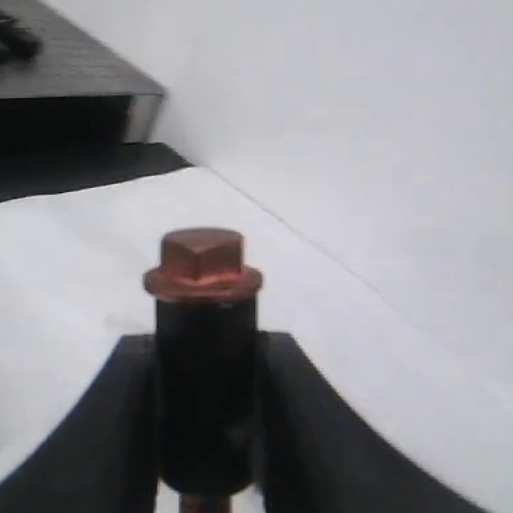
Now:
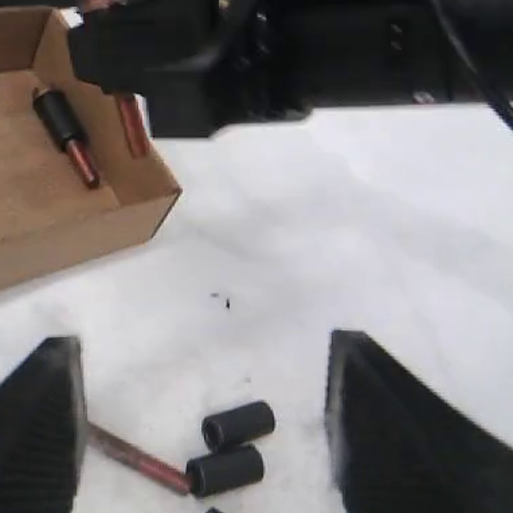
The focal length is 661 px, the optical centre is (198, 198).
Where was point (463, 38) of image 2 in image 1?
moved
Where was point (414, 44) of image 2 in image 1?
moved
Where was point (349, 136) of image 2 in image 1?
hidden
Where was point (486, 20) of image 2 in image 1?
moved
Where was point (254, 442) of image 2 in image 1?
out of view
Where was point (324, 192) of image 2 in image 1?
hidden
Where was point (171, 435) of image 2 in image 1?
out of view
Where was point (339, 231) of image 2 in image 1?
hidden
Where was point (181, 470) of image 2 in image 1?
out of view
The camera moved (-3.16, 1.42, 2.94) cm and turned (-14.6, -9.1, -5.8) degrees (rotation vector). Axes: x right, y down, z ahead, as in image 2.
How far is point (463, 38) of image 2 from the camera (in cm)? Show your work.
Match in image 1: it moved, so can't triangulate
Depth ~ 19.7 cm
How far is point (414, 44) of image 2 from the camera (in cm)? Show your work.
Match in image 1: it moved, so can't triangulate
Depth ~ 20.7 cm
